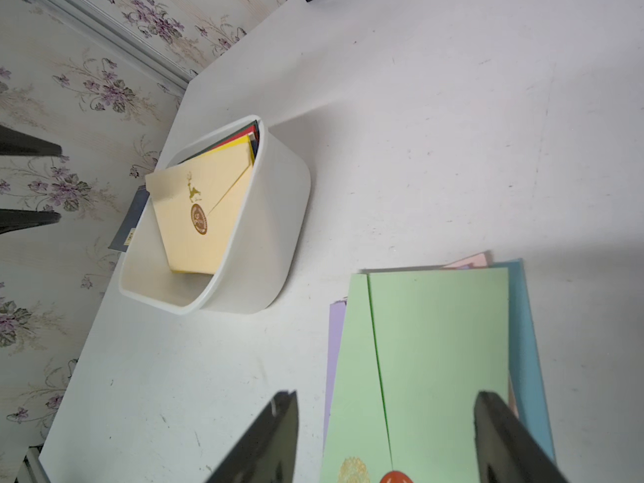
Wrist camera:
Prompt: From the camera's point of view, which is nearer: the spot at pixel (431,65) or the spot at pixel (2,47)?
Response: The spot at pixel (431,65).

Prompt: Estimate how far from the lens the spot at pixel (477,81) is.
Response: Approximately 8.4 in.

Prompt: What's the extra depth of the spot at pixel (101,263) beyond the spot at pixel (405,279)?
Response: Approximately 21.9 in.

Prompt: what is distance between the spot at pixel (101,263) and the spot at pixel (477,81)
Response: Approximately 30.9 in.

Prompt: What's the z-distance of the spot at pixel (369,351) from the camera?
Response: Approximately 8.4 in.

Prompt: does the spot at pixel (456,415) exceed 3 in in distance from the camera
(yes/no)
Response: Yes.

